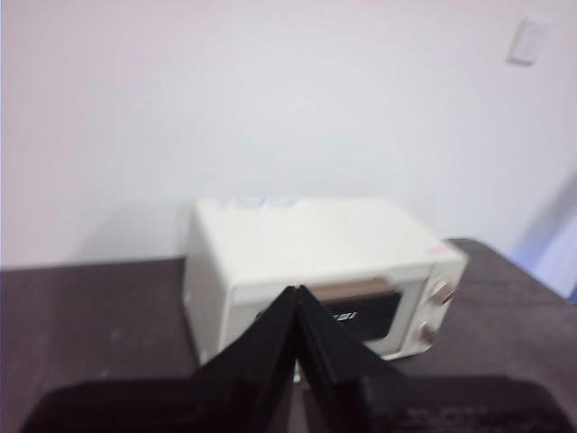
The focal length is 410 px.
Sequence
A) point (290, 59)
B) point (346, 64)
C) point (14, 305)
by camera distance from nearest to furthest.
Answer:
point (14, 305) → point (290, 59) → point (346, 64)

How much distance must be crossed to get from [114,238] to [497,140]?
36.67 inches

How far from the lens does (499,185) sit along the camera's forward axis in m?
1.139

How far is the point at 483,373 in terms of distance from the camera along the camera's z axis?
0.684 m

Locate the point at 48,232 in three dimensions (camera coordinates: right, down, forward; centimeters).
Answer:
(-42.6, 2.6, 71.0)

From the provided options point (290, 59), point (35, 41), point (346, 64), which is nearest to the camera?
point (35, 41)

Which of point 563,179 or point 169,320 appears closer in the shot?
point 169,320

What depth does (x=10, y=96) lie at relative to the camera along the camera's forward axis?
0.596m

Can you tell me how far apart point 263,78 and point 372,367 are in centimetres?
71.2

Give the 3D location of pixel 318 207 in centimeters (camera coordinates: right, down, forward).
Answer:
(3.8, -1.6, 65.8)

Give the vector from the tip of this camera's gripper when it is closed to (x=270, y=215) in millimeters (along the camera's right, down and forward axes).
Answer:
(-38, -33, 476)

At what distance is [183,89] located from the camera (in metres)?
0.688

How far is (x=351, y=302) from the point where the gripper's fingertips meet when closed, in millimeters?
436

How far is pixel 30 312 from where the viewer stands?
0.626m

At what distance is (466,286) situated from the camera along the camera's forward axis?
931 millimetres

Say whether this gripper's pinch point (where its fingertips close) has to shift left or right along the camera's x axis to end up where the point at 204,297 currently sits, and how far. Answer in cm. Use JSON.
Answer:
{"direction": "left", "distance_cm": 12.1}

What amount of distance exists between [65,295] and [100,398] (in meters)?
0.719

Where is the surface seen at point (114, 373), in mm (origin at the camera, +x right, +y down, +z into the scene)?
(-244, 211, 556)

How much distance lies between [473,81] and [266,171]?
521mm

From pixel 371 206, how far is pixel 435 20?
1.378 ft

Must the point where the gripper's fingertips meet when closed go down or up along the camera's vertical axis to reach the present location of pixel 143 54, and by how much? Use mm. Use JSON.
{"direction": "up", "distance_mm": 283}

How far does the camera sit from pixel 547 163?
1.182 meters

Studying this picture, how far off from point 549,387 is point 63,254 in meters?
0.868

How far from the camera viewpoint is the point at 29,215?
0.684 m

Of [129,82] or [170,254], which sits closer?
[129,82]

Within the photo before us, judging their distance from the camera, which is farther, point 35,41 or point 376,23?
point 376,23

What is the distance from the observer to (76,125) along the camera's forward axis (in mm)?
650
